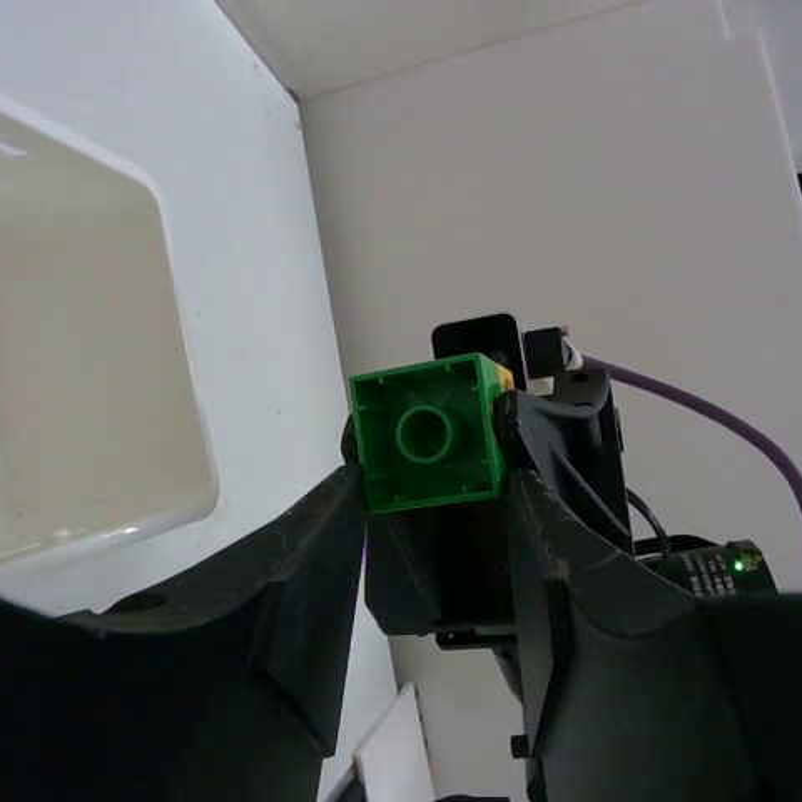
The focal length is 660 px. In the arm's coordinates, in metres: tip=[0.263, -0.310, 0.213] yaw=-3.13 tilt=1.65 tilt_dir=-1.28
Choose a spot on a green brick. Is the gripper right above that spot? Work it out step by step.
Green brick: at (421, 416)
Where the gripper would land: (445, 481)
Offset right in the image ≈ -0.011 m
Offset up in the image ≈ 0.012 m
Image right, in the arm's axes = (cos(yaw), sin(yaw)) = (cos(-3.13), sin(-3.13)) = (-1.000, -0.012)
Image up, in the arm's axes = (-sin(yaw), cos(yaw)) = (0.012, -1.000)
Move = offset right × image right + offset up × image up = -0.011 × (-1.000, -0.012) + 0.012 × (0.012, -1.000) = (0.011, -0.012) m
Target = tip + move = (0.263, -0.310) + (0.011, -0.012) = (0.274, -0.322) m
Distance to move = √(0.011² + (-0.012)²) = 0.016 m
Lined up (within 0.02 m)? 0.016 < 0.02, so yes
